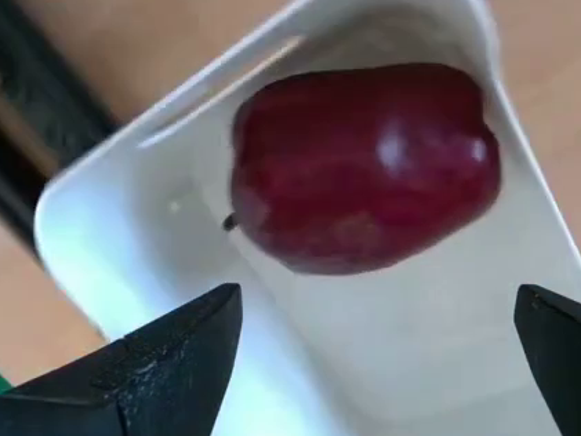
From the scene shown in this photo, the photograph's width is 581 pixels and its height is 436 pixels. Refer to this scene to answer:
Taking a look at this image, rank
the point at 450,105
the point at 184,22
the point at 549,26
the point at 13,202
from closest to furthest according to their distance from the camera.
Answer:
the point at 450,105, the point at 549,26, the point at 184,22, the point at 13,202

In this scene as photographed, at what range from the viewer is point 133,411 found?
6.4cm

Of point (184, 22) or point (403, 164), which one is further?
point (184, 22)

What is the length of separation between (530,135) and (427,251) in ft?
0.21

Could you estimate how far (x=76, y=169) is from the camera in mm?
125

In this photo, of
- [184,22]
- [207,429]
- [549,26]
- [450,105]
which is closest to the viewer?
[207,429]

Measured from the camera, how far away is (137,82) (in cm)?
19.9

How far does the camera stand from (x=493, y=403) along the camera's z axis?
217 millimetres

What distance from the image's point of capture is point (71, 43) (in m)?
0.20

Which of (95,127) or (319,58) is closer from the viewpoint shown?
(319,58)

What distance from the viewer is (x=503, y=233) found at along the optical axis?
0.18 m

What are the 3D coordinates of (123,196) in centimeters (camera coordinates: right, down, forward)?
(-5.3, -0.7, 14.8)

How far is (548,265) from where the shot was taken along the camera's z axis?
7.14 inches

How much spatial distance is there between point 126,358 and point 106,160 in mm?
75

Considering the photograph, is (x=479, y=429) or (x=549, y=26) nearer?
(x=549, y=26)

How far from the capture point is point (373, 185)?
0.12 metres

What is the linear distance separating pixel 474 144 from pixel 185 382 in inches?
3.44

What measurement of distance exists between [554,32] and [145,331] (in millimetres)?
162

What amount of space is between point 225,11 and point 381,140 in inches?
3.99

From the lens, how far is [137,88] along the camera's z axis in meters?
0.20

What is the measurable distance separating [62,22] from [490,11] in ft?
0.56

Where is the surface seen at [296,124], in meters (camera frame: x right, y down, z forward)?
(0.002, -0.024, 0.117)

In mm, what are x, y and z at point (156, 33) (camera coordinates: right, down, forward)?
(-54, -75, 188)
